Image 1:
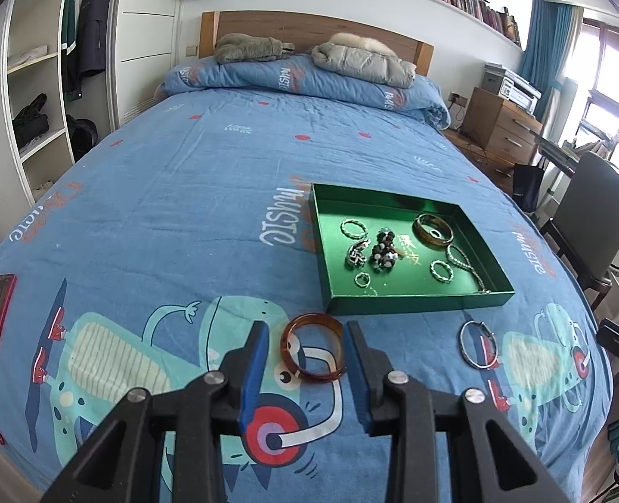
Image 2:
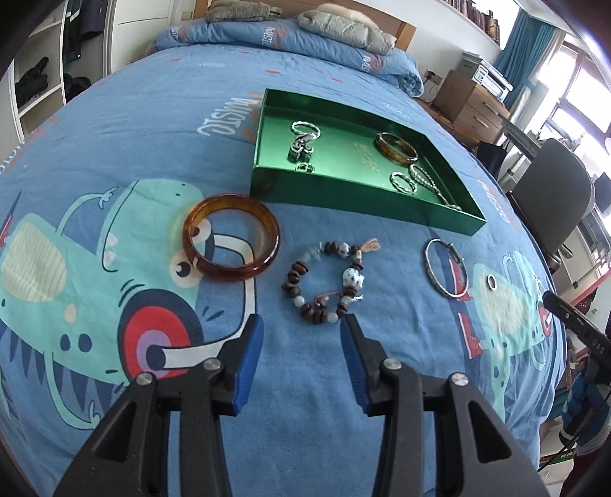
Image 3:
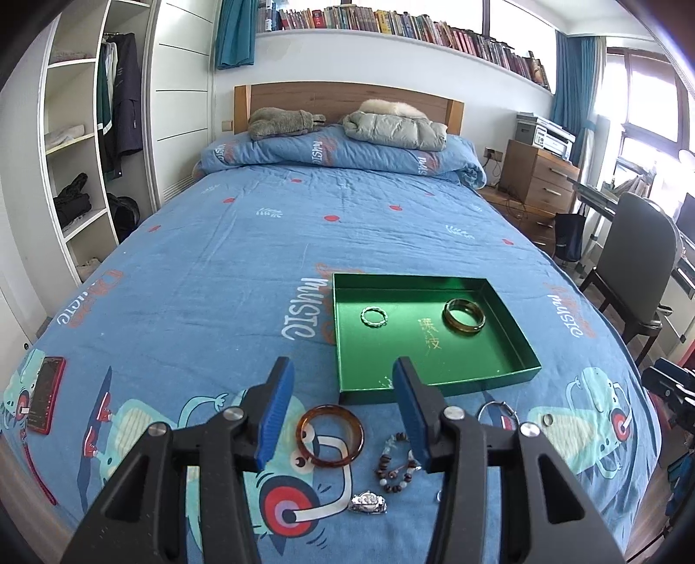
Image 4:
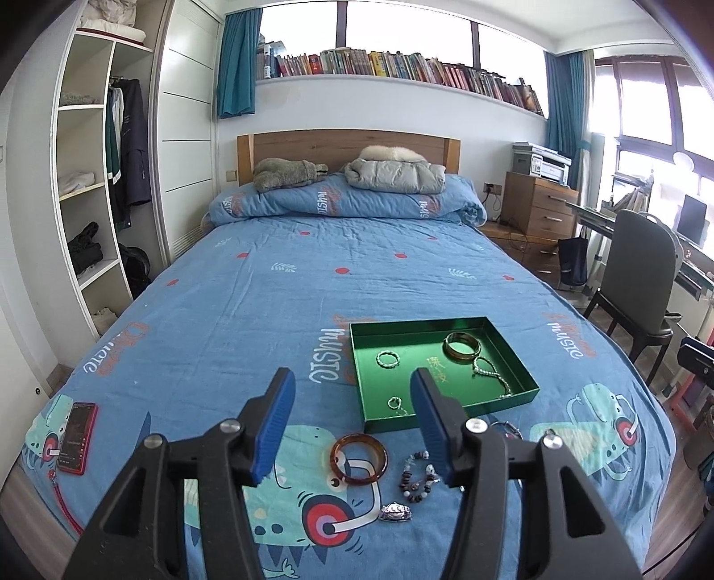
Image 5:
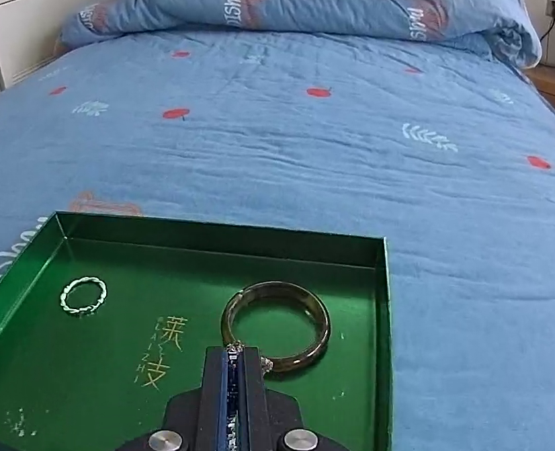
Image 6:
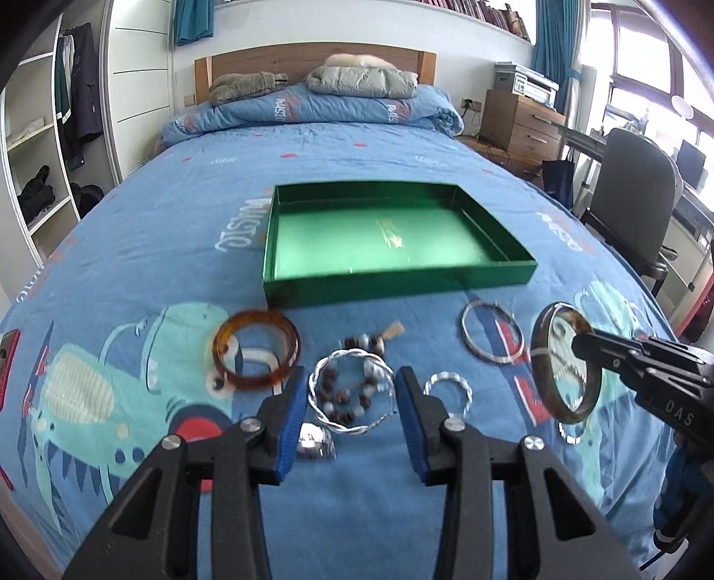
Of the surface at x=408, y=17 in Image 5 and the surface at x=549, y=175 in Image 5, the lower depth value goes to the surface at x=549, y=175 in Image 5.
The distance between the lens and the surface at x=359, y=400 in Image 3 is 292 millimetres.
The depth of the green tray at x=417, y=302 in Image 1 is 286 millimetres.
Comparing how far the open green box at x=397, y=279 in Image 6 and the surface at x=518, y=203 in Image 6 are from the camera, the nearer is the open green box at x=397, y=279 in Image 6.
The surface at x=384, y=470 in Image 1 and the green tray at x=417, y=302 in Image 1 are 190 millimetres apart.
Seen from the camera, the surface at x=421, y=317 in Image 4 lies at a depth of 609 millimetres.
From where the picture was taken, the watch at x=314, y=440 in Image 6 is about 169 millimetres away.
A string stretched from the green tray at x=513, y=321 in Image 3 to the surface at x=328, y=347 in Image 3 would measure 311 millimetres.
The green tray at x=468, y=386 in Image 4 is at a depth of 423 millimetres.
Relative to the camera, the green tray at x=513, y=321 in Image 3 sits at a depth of 386 millimetres.
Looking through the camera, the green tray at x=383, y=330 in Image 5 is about 268 millimetres away.
